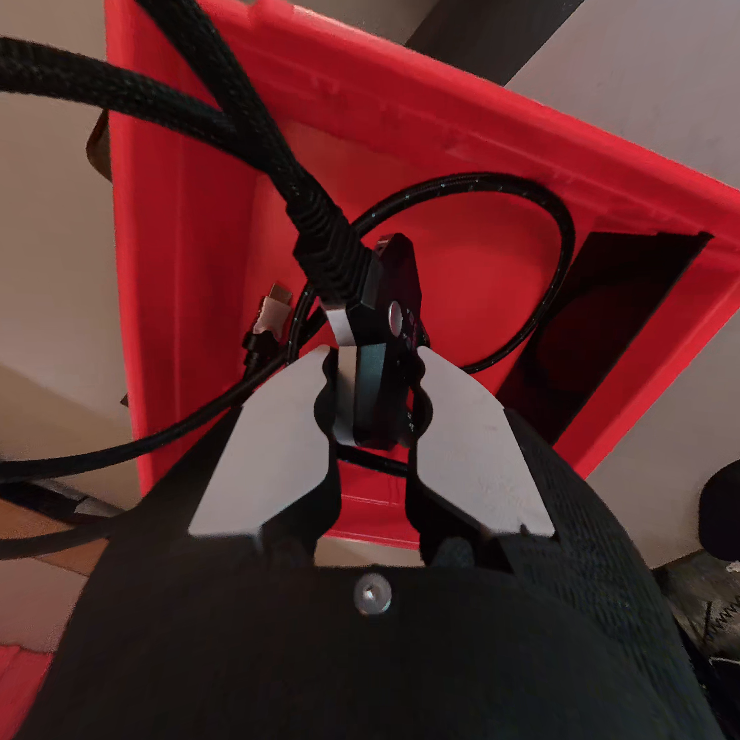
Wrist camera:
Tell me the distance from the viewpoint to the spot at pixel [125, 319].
About 12.0 cm.

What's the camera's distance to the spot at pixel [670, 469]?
It's about 32.2 cm away.

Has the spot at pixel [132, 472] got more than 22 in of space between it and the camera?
no

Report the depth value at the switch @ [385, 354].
Looks like 11.3 cm.

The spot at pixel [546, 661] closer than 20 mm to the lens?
no

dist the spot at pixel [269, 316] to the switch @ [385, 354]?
They're about 12.0 cm apart.

